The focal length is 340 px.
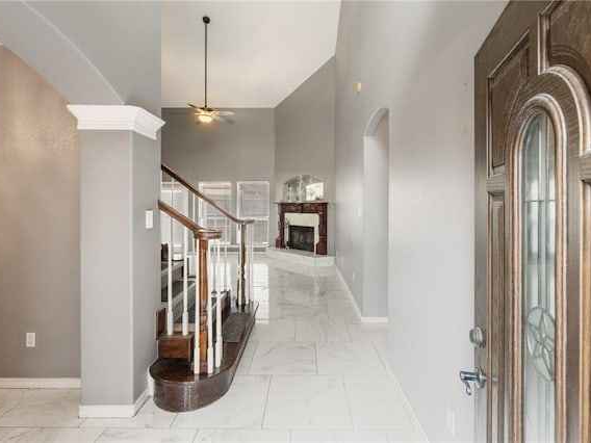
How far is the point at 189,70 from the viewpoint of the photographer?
843 centimetres

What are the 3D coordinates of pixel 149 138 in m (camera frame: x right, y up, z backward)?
(-1.08, 0.62, -2.52)

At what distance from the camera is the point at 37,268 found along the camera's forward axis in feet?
8.70

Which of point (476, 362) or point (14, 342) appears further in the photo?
point (14, 342)

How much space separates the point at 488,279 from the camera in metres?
1.01

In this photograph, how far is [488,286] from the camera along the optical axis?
101 centimetres

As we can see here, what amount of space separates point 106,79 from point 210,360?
6.63ft

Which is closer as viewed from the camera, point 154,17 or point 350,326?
point 154,17

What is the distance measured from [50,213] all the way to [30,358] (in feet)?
3.78

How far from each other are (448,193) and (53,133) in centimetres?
284

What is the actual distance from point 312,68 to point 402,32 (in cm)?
667

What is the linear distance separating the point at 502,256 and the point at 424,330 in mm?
1190

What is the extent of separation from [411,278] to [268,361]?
161 centimetres

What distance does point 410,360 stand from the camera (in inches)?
88.1

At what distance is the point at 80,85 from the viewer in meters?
2.08

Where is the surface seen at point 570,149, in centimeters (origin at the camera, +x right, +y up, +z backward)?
(50, 13, -60)

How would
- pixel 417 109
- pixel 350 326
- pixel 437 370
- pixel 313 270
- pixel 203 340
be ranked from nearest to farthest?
pixel 437 370
pixel 417 109
pixel 203 340
pixel 350 326
pixel 313 270

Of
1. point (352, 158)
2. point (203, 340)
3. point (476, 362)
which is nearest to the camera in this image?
point (476, 362)

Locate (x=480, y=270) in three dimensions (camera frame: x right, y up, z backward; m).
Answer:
(0.61, -0.16, -1.09)

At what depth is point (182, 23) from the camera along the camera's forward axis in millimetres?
6760

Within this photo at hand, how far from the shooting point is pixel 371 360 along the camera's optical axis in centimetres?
307

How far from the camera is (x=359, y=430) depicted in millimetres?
2122

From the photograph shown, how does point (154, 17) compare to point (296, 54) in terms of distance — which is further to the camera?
point (296, 54)
